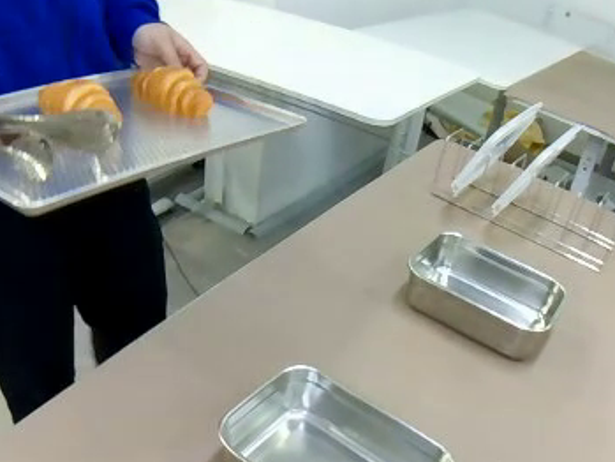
<question>When you look at this picture and think about how far things are from the camera, which would you say is nearer, point 589,334 or the croissants seen at 80,97?</question>
<answer>The croissants seen at 80,97.</answer>
<question>Estimate depth: point 414,302. Answer in m.</question>
<answer>It's 0.756 metres away.</answer>
<question>What's the length of the vector from point 309,288 to the croissants seen at 80,97? Answer in m.</question>
<answer>It comes to 0.348 metres.</answer>
<question>depth check: point 450,242 vs point 400,358, which is farther</question>
<answer>Point 450,242 is further away.</answer>
<question>Tell me if point 309,288 is beyond 0.3 metres from the camera.</question>
<answer>yes</answer>
<question>How far back from the lens is point 249,196? Answer in m.</question>
<answer>About 2.367 metres from the camera.</answer>
